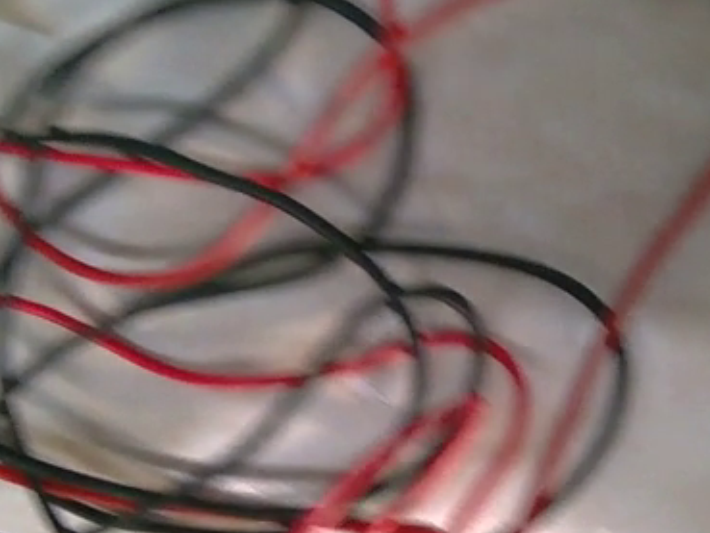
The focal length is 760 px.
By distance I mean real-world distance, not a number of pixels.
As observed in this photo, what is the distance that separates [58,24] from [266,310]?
0.079 m

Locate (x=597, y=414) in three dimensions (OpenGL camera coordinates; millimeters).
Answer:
(53, -32, -158)

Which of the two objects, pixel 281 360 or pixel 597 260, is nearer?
pixel 597 260

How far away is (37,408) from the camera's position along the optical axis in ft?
0.635

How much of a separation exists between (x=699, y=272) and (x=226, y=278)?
103 millimetres

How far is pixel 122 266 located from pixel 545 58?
4.18 inches

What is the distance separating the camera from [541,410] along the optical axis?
161mm

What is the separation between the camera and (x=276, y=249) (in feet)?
0.567

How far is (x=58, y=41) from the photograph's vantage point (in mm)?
182

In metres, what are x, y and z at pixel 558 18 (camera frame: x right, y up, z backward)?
(0.041, 0.050, -0.153)

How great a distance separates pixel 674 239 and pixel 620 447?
1.82 inches

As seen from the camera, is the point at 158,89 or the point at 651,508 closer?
the point at 651,508

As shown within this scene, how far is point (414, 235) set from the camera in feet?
0.541

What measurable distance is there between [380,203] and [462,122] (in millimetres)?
25

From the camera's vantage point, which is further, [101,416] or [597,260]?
[101,416]

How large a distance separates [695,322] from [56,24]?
0.509ft

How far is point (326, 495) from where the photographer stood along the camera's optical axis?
176mm

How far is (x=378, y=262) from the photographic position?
0.167 meters

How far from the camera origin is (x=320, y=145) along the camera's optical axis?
0.551 feet

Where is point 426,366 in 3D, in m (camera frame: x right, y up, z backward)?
(0.016, -0.022, -0.167)

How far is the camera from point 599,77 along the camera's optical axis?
5.99 inches
